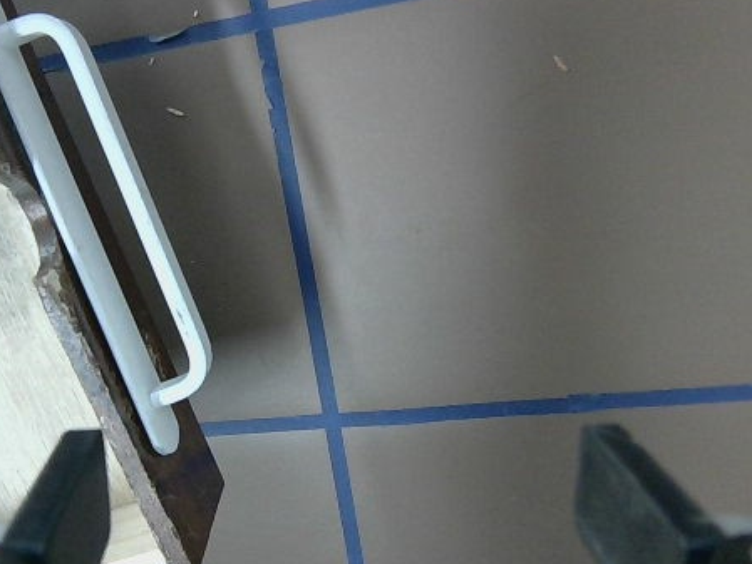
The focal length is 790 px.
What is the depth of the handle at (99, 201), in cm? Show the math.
Actual size ≈ 16.2 cm
Opposite edges: (23, 17), (181, 399)
Size in pixels = √((181 − 23)² + (399 − 17)²) = 413 px
Depth = focal length × actual size / size in pixels = 790 × 16.2 / 413 = 31.0 cm
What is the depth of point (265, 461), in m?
0.493
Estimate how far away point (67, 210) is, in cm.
30.9
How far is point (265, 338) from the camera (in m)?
0.468
